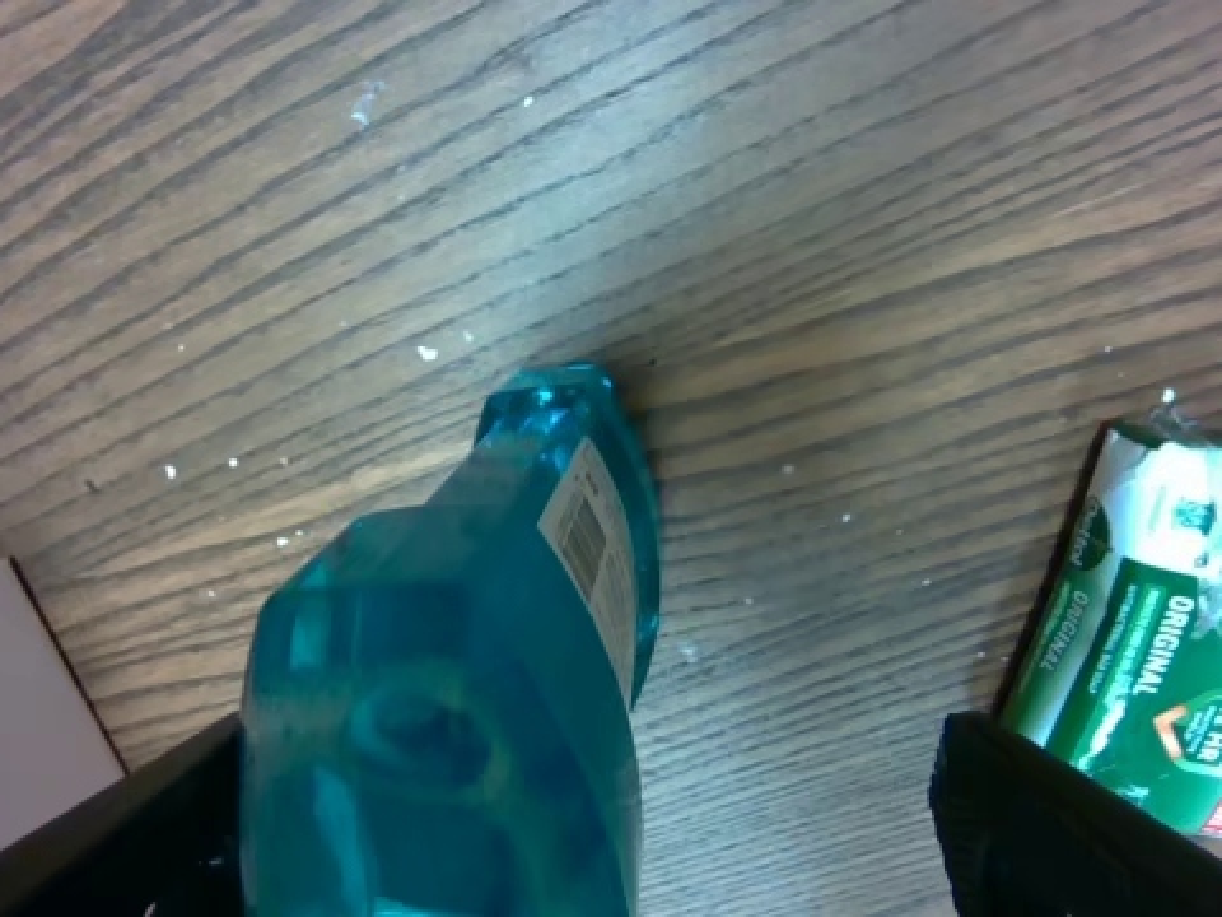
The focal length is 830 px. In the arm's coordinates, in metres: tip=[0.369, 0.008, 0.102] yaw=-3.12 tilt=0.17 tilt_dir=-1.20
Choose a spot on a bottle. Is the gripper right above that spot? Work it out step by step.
Bottle: pixel (467, 666)
Spot straight below the gripper: (596, 758)
Gap right in the picture ≈ -0.011 m
Gap up in the picture ≈ 0.022 m
Picture right, in the arm's axes = (cos(yaw), sin(yaw)) = (cos(-3.12), sin(-3.12)) = (-1.000, -0.022)
Picture up, in the arm's axes = (-sin(yaw), cos(yaw)) = (0.022, -1.000)
Move = gap right * picture right + gap up * picture up = -0.011 * (-1.000, -0.022) + 0.022 * (0.022, -1.000) = (0.011, -0.022) m
New position = tip + move = (0.369, 0.008) + (0.011, -0.022) = (0.380, -0.014) m
Distance to move = sqrt(0.011^2 + (-0.022)^2) = 0.025 m
Lined up (within 0.02 m)? 0.025 >= 0.02, so no
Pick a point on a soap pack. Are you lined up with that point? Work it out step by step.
Soap pack: pixel (1205, 640)
Spot straight below the gripper: (596, 758)
Gap right in the picture ≈ 0.122 m
Gap up in the picture ≈ -0.024 m (as if seen from straight overhead; perspective puts the point's pixel above the landing spot)
Picture right, in the arm's axes = (cos(yaw), sin(yaw)) = (cos(-3.12), sin(-3.12)) = (-1.000, -0.022)
Picture up, in the arm's axes = (-sin(yaw), cos(yaw)) = (0.022, -1.000)
Move = gap right * picture right + gap up * picture up = 0.122 * (-1.000, -0.022) + (-0.024) * (0.022, -1.000) = (-0.123, 0.021) m
New position = tip + move = (0.369, 0.008) + (-0.123, 0.021) = (0.246, 0.029) m
Distance to move = sqrt((-0.123)^2 + 0.021^2) = 0.125 m
Lined up (within 0.02 m)? 0.125 >= 0.02, so no
